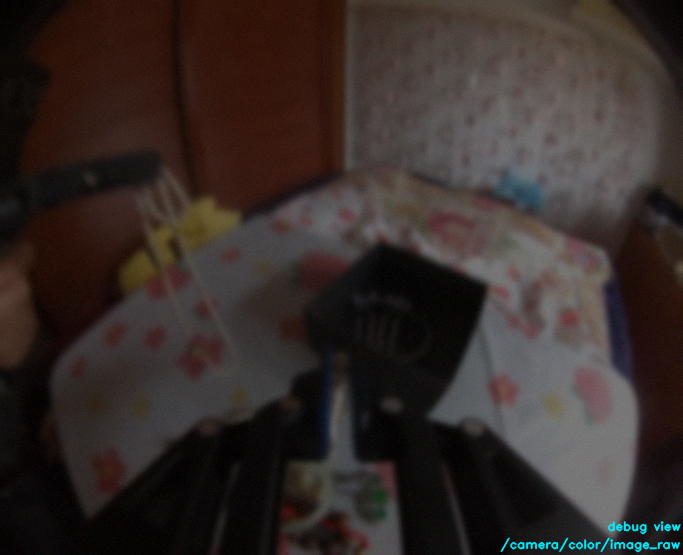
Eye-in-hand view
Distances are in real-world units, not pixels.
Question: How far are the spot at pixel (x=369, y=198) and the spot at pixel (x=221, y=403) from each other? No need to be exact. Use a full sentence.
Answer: The spot at pixel (x=369, y=198) and the spot at pixel (x=221, y=403) are 1033 mm apart.

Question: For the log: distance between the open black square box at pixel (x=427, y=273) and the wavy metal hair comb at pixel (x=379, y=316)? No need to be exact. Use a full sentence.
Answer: The vector from the open black square box at pixel (x=427, y=273) to the wavy metal hair comb at pixel (x=379, y=316) has a length of 66 mm.

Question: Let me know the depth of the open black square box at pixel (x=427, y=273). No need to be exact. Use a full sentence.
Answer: The camera's distance to the open black square box at pixel (x=427, y=273) comes out to 263 mm.

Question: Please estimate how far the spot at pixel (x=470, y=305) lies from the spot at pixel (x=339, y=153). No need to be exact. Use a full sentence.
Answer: The 3D distance between the spot at pixel (x=470, y=305) and the spot at pixel (x=339, y=153) comes to 2247 mm.

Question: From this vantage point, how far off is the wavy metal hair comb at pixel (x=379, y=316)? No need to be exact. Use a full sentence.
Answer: In camera coordinates, the wavy metal hair comb at pixel (x=379, y=316) has a depth of 262 mm.

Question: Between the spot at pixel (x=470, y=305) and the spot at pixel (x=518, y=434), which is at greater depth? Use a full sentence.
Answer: Of the spot at pixel (x=470, y=305) and the spot at pixel (x=518, y=434), the one farther from the camera is the spot at pixel (x=470, y=305).

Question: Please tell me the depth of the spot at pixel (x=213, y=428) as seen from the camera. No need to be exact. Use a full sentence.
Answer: The range from the camera to the spot at pixel (x=213, y=428) is 64 mm.

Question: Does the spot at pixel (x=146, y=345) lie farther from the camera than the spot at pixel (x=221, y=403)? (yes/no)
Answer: Yes.

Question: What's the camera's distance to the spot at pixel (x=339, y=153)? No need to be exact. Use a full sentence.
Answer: In this image, the depth of the spot at pixel (x=339, y=153) is roughly 2125 mm.

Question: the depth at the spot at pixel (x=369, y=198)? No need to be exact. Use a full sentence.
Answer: In this image, the depth of the spot at pixel (x=369, y=198) is roughly 1082 mm.

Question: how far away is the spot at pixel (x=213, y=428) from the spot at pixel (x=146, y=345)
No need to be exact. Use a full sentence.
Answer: The vector from the spot at pixel (x=146, y=345) to the spot at pixel (x=213, y=428) has a length of 259 mm.

